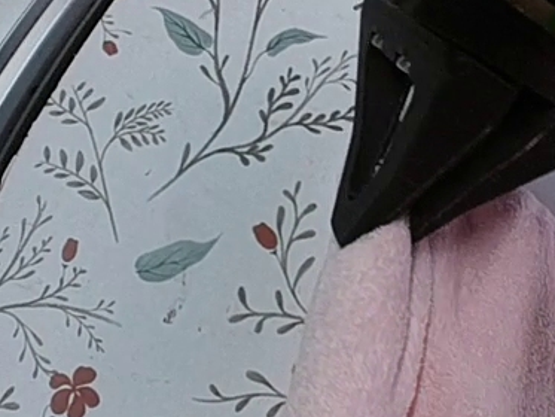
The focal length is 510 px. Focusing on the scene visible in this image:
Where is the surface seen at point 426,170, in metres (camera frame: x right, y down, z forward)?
(0.039, -0.010, 0.129)

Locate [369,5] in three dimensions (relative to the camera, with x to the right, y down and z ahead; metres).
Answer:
(0.027, -0.062, 0.145)

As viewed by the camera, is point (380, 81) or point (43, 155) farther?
point (43, 155)

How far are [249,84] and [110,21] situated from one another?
0.069 meters

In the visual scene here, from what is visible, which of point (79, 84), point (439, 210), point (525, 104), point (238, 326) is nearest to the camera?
point (525, 104)

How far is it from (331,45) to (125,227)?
0.386 ft

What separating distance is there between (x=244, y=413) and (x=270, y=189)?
0.080 m

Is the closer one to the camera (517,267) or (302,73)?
(517,267)

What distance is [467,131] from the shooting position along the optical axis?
11.7cm

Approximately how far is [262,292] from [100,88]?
104mm

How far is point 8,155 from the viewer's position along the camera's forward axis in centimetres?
17.7

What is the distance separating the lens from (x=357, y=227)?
0.150 metres

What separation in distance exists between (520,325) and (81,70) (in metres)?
0.197

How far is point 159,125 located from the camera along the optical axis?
19.1 centimetres

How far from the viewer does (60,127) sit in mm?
185

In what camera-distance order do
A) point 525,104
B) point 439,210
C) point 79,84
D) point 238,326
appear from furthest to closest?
point 79,84
point 238,326
point 439,210
point 525,104

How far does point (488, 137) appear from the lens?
0.131 metres

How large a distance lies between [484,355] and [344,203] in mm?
70

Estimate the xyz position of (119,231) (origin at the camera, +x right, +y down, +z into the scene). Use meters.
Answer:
(-0.056, 0.008, 0.173)

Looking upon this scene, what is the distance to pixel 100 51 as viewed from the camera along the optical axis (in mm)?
199

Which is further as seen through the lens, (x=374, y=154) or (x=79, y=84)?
(x=79, y=84)

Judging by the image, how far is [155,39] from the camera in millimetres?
205

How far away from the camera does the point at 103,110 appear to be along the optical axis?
0.189 m
